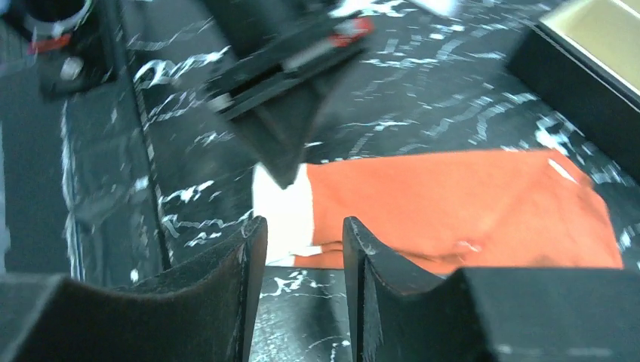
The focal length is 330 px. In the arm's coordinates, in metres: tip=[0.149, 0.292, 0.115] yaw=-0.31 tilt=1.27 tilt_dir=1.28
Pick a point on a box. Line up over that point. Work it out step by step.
Box: pixel (574, 60)
Spot straight below the gripper: (318, 261)
Offset right in the picture ≈ 0.190 m
Offset up in the picture ≈ 0.128 m
Picture right, in the arm's axes = (cos(yaw), sin(yaw)) = (cos(-0.31), sin(-0.31)) = (0.952, -0.305)
Picture up, in the arm's axes = (-sin(yaw), cos(yaw)) = (0.305, 0.952)
Move = offset right × picture right + offset up × picture up = 0.190 × (0.952, -0.305) + 0.128 × (0.305, 0.952) = (0.220, 0.064) m
New position = tip + move = (0.149, 0.292) + (0.220, 0.064) = (0.369, 0.356) m
Length of the move = √(0.220² + 0.064²) = 0.229 m
Lined up already (within 0.02 m)? 0.229 ≥ 0.02, so no
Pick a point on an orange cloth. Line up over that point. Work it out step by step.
Orange cloth: pixel (496, 207)
Spot straight below the gripper: (318, 261)
Offset right in the picture ≈ 0.137 m
Offset up in the picture ≈ 0.037 m
Picture right, in the arm's axes = (cos(yaw), sin(yaw)) = (cos(-0.31), sin(-0.31)) = (0.952, -0.305)
Picture up, in the arm's axes = (-sin(yaw), cos(yaw)) = (0.305, 0.952)
Move = offset right × picture right + offset up × picture up = 0.137 × (0.952, -0.305) + 0.037 × (0.305, 0.952) = (0.142, -0.007) m
New position = tip + move = (0.149, 0.292) + (0.142, -0.007) = (0.291, 0.285) m
Length of the move = √(0.142² + (-0.007)²) = 0.142 m
Lined up already (within 0.02 m)? 0.142 ≥ 0.02, so no
